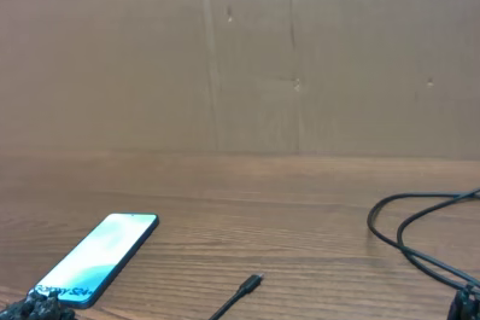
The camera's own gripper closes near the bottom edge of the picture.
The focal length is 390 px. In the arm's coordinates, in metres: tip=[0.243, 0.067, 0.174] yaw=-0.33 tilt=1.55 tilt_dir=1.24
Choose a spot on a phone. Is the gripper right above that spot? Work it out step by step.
Phone: at (82, 275)
Going straight down, the gripper lands: below the image
Error right in the image ≈ -0.201 m
Error up in the image ≈ 0.248 m
Image right, in the arm's axes = (cos(yaw), sin(yaw)) = (cos(-0.33), sin(-0.33)) = (0.946, -0.324)
Image up, in the arm's axes = (-sin(yaw), cos(yaw)) = (0.324, 0.946)
Move = error right · image right + error up · image up = -0.201 · (0.946, -0.324) + 0.248 · (0.324, 0.946) = (-0.110, 0.300) m
Target = tip + move = (0.243, 0.067) + (-0.110, 0.300) = (0.133, 0.367) m
Length of the move = √((-0.110)² + 0.300²) = 0.320 m
Lined up (within 0.02 m)? 0.320 ≥ 0.02, so no
